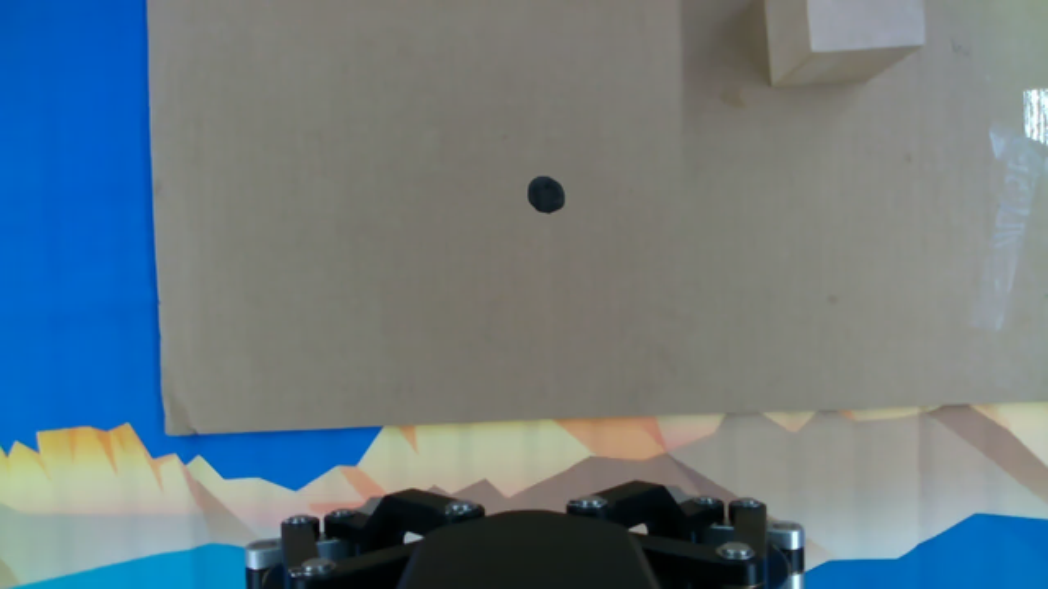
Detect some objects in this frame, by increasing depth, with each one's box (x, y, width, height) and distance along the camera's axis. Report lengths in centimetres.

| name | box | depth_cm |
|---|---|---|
| light wooden block | [758, 0, 167, 87] | 37.4 |
| black round disc | [527, 177, 38, 37] | 43.2 |

